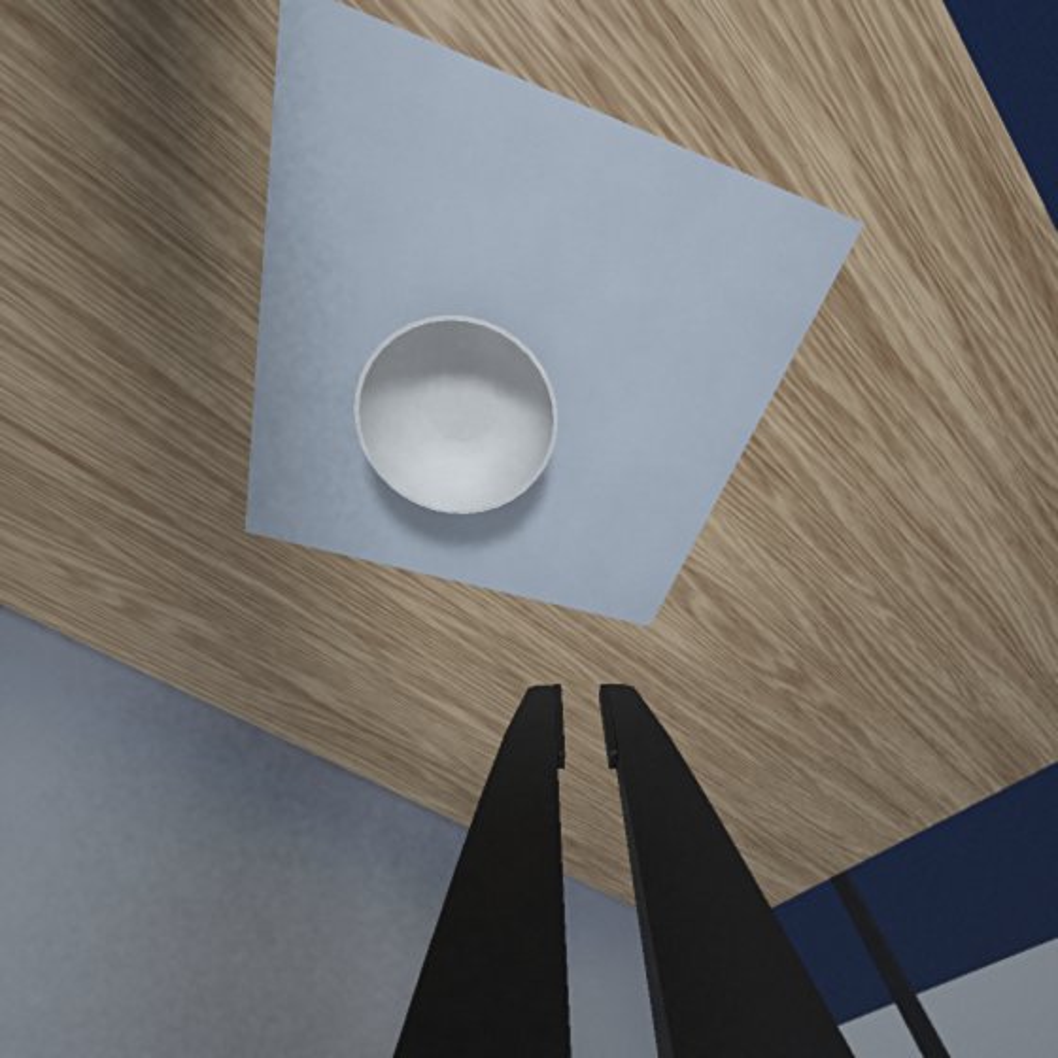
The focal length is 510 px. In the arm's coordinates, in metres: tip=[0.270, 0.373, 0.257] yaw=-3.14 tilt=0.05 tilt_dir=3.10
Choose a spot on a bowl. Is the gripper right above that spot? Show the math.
Bowl: at (456, 414)
Going straight down, the gripper lands at: (531, 409)
Gap right in the picture ≈ -0.058 m
Gap up in the picture ≈ -0.007 m
Picture right, in the arm's axes = (cos(yaw), sin(yaw)) = (cos(-3.14), sin(-3.14)) = (-1.000, -0.002)
Picture up, in the arm's axes = (-sin(yaw), cos(yaw)) = (0.002, -1.000)
Move = gap right × picture right + gap up × picture up = -0.058 × (-1.000, -0.002) + (-0.007) × (0.002, -1.000) = (0.058, 0.007) m
Target = tip + move = (0.270, 0.373) + (0.058, 0.007) = (0.328, 0.380) m
Distance to move = √(0.058² + 0.007²) = 0.058 m
Lined up (within 0.02 m)? 0.058 ≥ 0.02, so no
